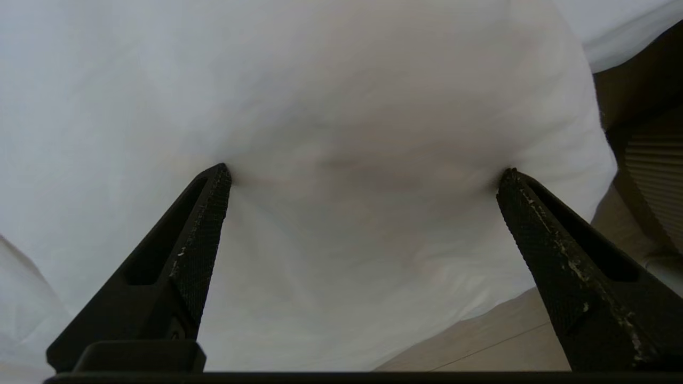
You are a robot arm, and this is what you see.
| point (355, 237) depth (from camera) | 16.7 centimeters. |
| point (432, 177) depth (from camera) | 15.0 centimeters. |
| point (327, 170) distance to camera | 14.7 centimeters. |
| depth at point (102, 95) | 14.1 centimeters. |
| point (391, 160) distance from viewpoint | 14.5 centimeters. |
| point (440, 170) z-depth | 14.9 centimeters. |
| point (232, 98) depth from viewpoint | 13.6 centimeters. |
